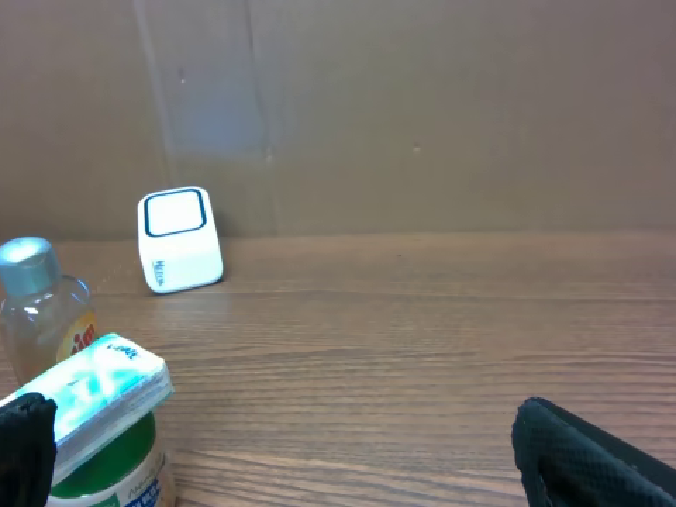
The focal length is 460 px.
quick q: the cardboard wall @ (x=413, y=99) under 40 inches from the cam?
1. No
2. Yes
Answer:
2. Yes
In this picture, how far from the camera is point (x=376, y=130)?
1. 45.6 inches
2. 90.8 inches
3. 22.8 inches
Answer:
3. 22.8 inches
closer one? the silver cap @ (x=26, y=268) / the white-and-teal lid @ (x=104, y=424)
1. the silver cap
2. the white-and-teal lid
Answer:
2. the white-and-teal lid
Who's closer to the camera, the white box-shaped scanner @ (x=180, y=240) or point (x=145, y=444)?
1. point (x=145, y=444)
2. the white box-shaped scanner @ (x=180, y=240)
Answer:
1. point (x=145, y=444)
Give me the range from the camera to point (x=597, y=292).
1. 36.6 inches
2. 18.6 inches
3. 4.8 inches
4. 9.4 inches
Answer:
2. 18.6 inches
